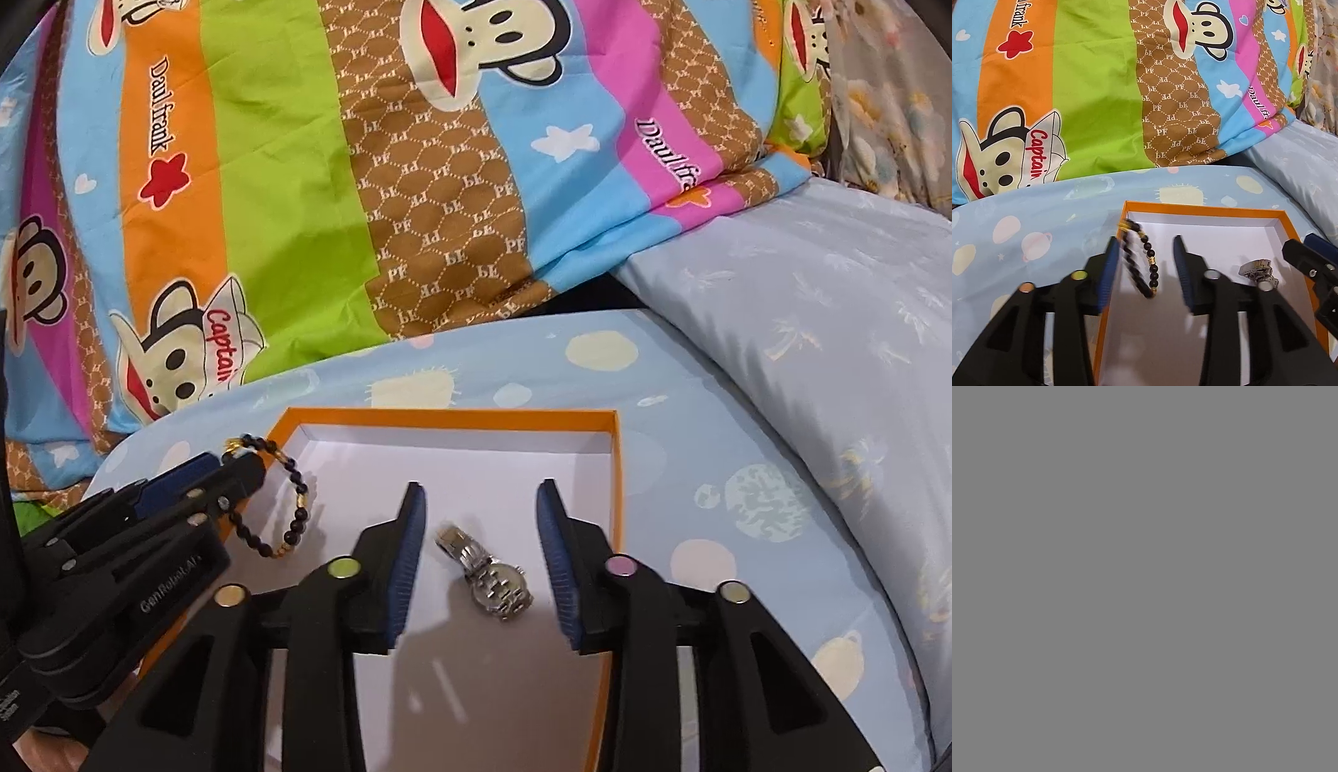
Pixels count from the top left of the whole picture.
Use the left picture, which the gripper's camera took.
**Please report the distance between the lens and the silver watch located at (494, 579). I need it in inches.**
About 5.9 inches

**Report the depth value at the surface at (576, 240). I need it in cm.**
About 31.2 centimeters

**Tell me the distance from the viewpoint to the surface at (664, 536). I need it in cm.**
About 15.3 centimeters

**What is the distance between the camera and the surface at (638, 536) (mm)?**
About 156 millimeters

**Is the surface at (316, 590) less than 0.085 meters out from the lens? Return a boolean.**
True

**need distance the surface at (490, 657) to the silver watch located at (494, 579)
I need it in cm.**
About 3.5 centimeters

